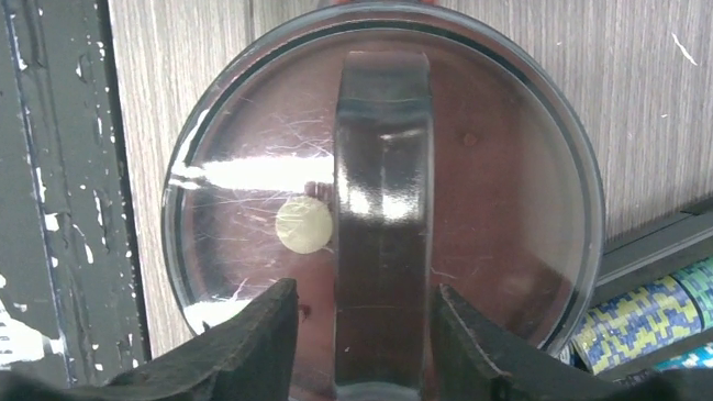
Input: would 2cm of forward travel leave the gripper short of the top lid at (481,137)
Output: Yes
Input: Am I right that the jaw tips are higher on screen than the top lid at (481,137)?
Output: No
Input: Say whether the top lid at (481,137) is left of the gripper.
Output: No
